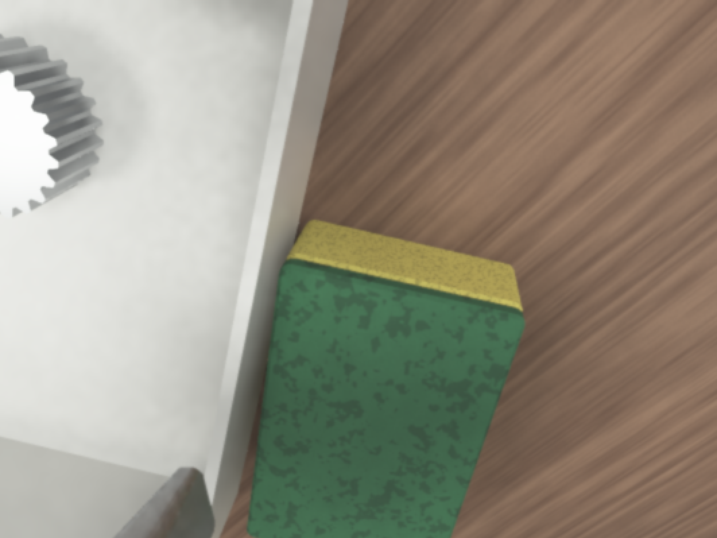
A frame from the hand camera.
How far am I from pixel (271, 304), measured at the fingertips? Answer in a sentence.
The fingertips are 95 mm from pixel (271, 304).
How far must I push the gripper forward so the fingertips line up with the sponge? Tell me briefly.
56 mm in the pointing direction.
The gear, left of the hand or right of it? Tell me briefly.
Easy: left.
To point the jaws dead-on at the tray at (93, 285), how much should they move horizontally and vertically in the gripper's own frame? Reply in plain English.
119 mm left and 2 mm up in the end effector's frame.
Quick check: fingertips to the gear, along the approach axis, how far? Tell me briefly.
The gear: 65 mm.
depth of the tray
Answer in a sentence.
I'd say 194 mm.
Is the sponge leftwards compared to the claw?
yes
